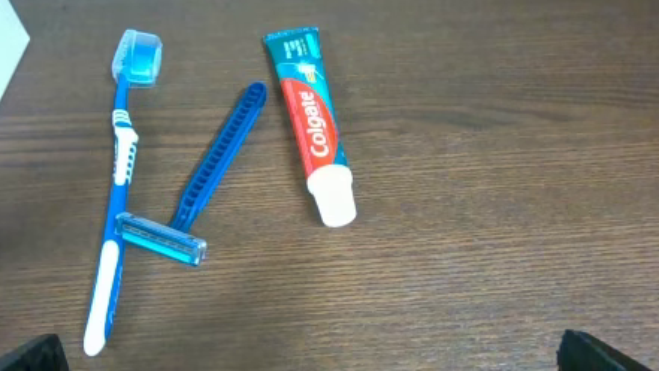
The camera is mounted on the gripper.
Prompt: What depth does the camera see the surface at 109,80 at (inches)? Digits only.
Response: 11.3

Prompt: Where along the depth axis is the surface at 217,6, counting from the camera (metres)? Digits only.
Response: 0.332

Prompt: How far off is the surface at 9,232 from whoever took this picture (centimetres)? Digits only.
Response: 22.6

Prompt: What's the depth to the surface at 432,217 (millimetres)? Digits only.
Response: 241

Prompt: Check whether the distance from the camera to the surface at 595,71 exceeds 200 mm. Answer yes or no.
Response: yes

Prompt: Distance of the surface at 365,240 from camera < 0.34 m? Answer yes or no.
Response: yes

